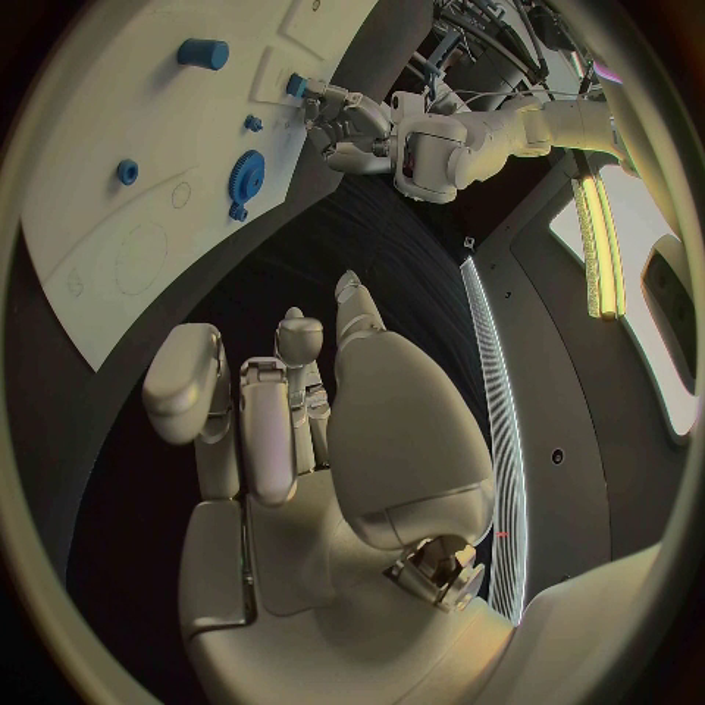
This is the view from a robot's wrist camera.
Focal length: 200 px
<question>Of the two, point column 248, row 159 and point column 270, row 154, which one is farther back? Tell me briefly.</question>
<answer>My answer is point column 270, row 154.</answer>
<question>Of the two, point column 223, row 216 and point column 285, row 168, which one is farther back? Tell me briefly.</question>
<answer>My answer is point column 285, row 168.</answer>
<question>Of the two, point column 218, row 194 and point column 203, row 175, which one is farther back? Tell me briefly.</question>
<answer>My answer is point column 218, row 194.</answer>
